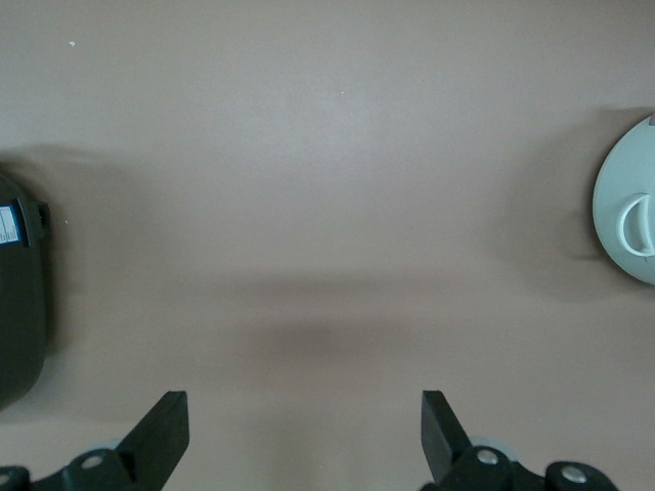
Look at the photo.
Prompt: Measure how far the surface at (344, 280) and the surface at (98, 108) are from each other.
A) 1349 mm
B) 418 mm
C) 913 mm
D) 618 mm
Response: B

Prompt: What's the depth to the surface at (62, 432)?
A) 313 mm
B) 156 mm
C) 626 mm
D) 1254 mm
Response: C

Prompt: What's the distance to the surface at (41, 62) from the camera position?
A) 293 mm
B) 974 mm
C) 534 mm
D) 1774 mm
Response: C

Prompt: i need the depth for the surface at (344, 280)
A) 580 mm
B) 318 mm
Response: A

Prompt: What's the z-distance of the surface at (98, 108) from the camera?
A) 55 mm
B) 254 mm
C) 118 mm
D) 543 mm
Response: D

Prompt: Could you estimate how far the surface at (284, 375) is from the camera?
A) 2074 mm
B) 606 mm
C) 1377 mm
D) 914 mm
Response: B

